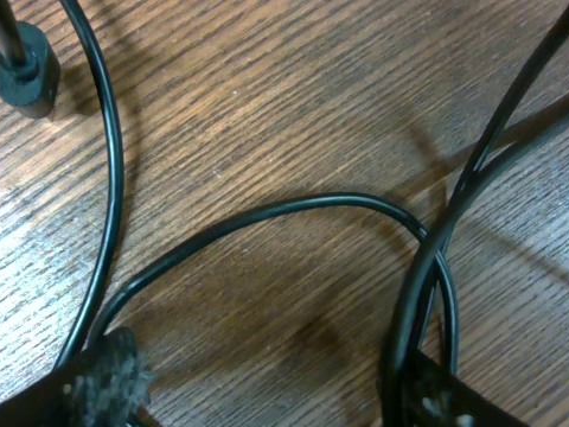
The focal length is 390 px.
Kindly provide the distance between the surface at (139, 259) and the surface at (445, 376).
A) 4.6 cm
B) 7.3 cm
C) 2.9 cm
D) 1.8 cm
B

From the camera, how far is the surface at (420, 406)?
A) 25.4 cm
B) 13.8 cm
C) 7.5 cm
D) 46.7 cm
C

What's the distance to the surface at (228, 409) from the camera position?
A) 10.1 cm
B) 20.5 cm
A

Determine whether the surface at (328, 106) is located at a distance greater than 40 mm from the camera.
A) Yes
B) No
A

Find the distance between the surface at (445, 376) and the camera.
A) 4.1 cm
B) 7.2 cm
B

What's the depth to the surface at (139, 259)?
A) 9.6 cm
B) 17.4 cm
A

